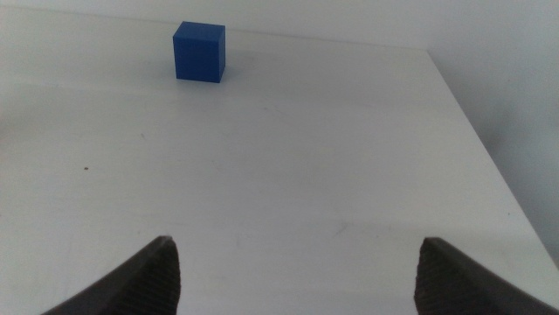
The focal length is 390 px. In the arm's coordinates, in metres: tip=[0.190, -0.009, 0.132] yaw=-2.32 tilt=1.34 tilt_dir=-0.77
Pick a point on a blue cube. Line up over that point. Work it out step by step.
Blue cube: pixel (198, 38)
Spot straight below the gripper: below the image
Error right in the image ≈ -0.093 m
Error up in the image ≈ 0.360 m
Image right, in the arm's axes = (cos(yaw), sin(yaw)) = (cos(-2.32), sin(-2.32)) = (-0.681, -0.732)
Image up, in the arm's axes = (-sin(yaw), cos(yaw)) = (0.732, -0.681)
Move = error right · image right + error up · image up = -0.093 · (-0.681, -0.732) + 0.360 · (0.732, -0.681) = (0.327, -0.177) m
New position = tip + move = (0.190, -0.009) + (0.327, -0.177) = (0.517, -0.186) m
Distance to move = √(0.327² + (-0.177)²) = 0.372 m
Lined up before moving (within 0.02 m)? 0.372 ≥ 0.02, so no
